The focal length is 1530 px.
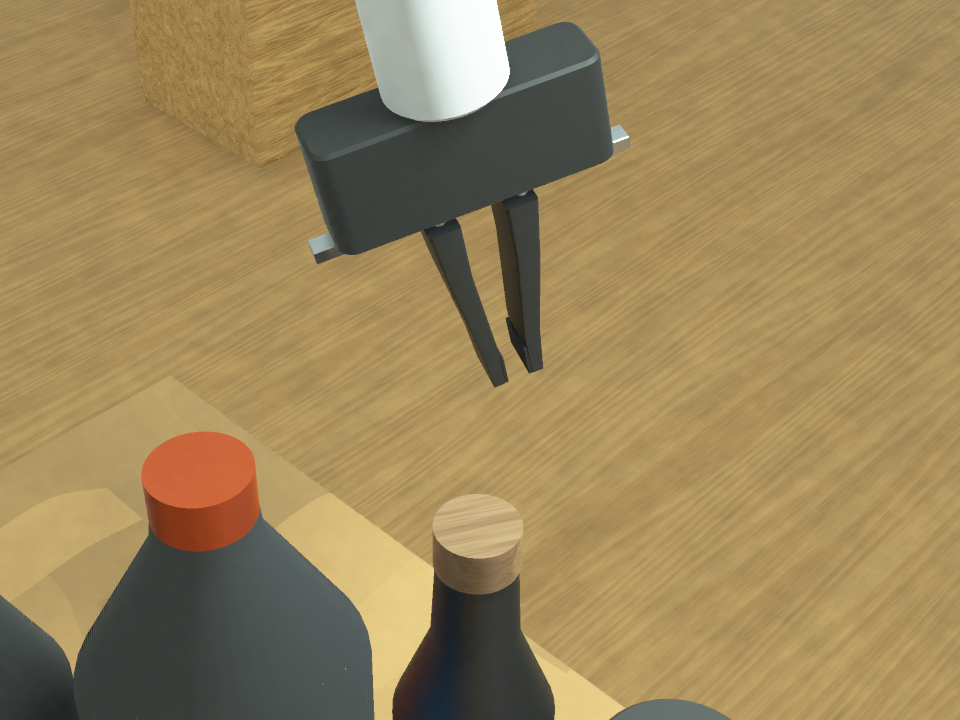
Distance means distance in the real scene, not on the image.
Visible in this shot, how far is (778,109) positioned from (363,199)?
2310mm

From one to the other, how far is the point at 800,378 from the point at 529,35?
1.655 metres

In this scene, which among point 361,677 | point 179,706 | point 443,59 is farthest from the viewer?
point 443,59

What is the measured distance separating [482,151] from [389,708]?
0.298 metres

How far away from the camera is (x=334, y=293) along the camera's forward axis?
2.305 m

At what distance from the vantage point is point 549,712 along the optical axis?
556 millimetres

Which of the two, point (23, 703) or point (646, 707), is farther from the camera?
point (646, 707)

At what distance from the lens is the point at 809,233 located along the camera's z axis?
245.4cm

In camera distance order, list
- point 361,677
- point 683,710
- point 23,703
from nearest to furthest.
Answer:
point 361,677
point 23,703
point 683,710

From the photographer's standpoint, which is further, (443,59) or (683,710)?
(683,710)

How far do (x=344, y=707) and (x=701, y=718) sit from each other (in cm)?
20.0

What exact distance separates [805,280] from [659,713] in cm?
183.0

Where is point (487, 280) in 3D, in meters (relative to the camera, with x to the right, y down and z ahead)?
(0.011, -0.121, 2.338)

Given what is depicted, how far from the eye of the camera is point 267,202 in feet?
8.187

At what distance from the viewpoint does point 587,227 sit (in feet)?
8.056

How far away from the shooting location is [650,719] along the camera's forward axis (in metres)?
0.591

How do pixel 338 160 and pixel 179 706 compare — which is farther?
pixel 338 160

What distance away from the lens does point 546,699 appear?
0.555m

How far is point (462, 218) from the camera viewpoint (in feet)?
8.101

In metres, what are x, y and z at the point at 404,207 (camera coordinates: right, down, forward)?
(-0.028, -0.057, 0.571)

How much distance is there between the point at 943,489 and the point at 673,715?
4.921 feet

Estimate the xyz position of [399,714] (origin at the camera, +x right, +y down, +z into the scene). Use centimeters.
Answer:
(-2.9, 12.8, 55.3)

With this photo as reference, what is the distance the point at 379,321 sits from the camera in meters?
2.253
